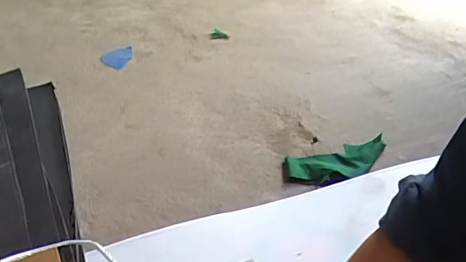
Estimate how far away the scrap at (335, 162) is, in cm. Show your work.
Opposite edges: (286, 171), (386, 145)
Physical size ~ 22.1 cm
Apparent size = sqrt((386 - 286)**2 + (171 - 145)**2) = 103 px
Focal length ~ 440 px
Distance from the camera = focal length * physical size / apparent size = 440 * 22.1 / 103 = 94.4 cm
